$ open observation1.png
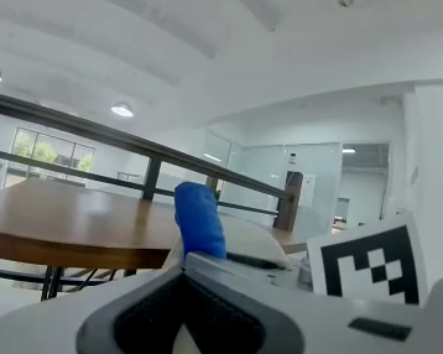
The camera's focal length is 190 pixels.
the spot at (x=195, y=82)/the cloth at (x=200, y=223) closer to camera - The cloth at (x=200, y=223)
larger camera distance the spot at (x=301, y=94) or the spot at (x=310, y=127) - The spot at (x=310, y=127)
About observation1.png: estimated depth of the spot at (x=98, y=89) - 14.3 feet
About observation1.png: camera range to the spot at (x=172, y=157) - 3.1 feet
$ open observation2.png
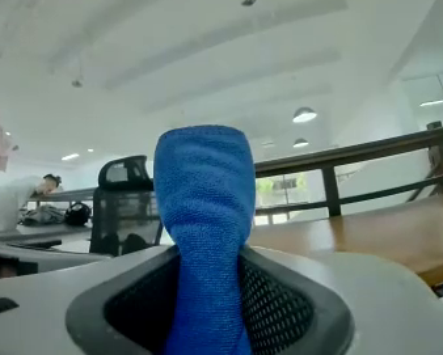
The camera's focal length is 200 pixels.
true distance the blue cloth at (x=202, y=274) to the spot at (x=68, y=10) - 11.8 feet
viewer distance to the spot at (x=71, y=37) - 7.2 feet
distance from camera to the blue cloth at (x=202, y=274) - 0.3 feet
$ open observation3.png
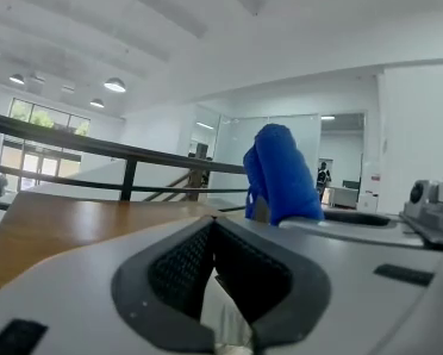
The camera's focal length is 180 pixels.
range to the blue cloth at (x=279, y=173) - 0.4 feet
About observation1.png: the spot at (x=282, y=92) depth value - 7.5 feet
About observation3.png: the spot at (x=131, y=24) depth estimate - 8.5 feet
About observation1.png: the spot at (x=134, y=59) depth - 11.6 feet
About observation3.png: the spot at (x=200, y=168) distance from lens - 4.3 feet
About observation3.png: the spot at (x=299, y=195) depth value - 0.5 feet
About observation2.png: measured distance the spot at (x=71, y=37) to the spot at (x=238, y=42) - 9.7 feet
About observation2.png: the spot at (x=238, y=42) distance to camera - 10.4 feet
